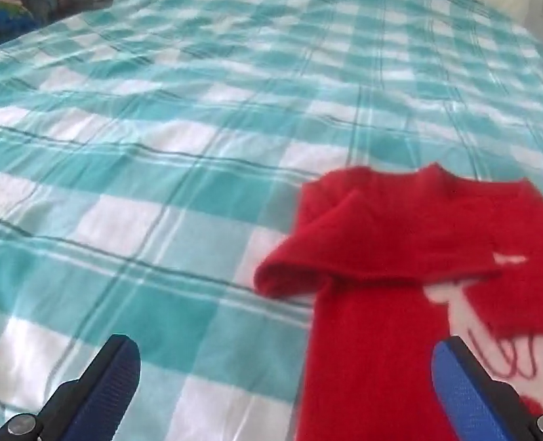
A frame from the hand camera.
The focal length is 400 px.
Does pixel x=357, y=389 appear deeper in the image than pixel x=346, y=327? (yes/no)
no
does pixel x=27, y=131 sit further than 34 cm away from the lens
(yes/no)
yes
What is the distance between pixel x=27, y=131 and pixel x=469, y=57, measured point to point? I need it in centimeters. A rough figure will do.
around 120 cm
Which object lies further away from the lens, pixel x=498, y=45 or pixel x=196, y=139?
pixel x=498, y=45
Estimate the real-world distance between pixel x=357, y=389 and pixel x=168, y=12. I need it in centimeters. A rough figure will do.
around 131 cm
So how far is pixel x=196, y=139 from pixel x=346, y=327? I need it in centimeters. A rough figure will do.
around 31 cm
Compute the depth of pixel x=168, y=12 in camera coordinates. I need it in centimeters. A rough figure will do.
around 120 cm
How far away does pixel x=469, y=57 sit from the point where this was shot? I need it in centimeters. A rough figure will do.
around 109 cm
